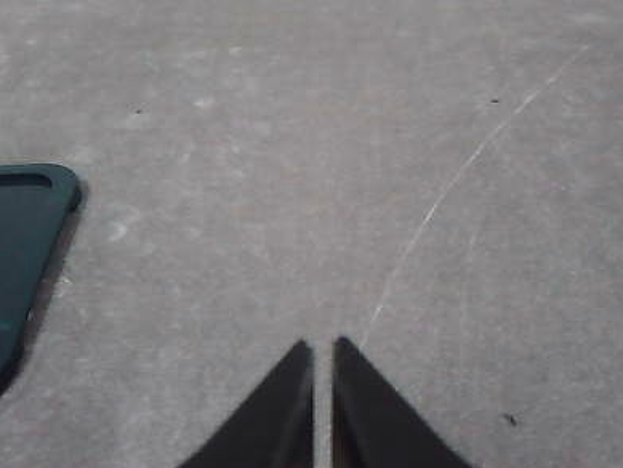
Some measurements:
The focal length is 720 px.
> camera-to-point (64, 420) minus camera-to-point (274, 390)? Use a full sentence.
Along the viewing axis, point (64, 420) lies beyond point (274, 390) by 156 millimetres.
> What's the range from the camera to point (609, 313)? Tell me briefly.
The range from the camera to point (609, 313) is 298 millimetres.
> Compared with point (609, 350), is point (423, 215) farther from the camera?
Yes.
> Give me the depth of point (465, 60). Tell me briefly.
Point (465, 60) is at a depth of 503 millimetres.
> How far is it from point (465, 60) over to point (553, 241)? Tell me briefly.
From point (465, 60) to point (553, 241) it is 209 millimetres.
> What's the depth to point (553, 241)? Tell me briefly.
By my estimate, point (553, 241) is 337 millimetres from the camera.
